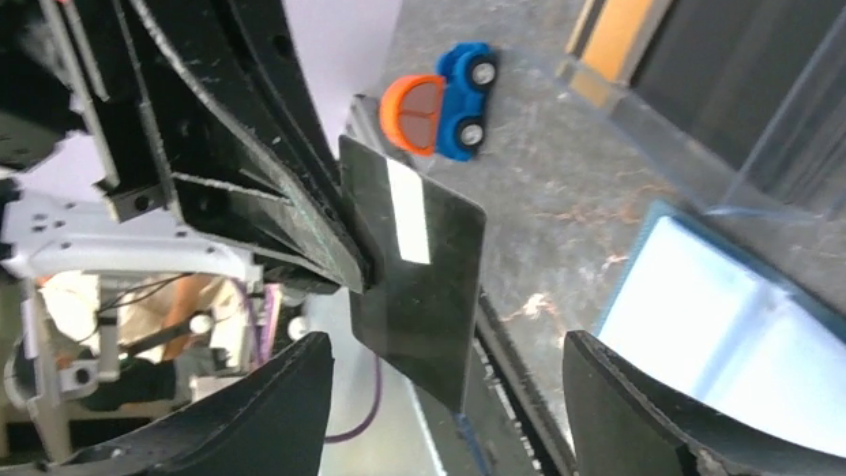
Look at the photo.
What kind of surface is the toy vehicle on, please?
A grey, worn-looking tabletop

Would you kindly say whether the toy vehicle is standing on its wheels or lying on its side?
Lying on its side

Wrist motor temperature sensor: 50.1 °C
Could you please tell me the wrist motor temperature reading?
50.1 °C

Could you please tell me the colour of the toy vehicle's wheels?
Black and grey

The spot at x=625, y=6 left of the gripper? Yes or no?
No.

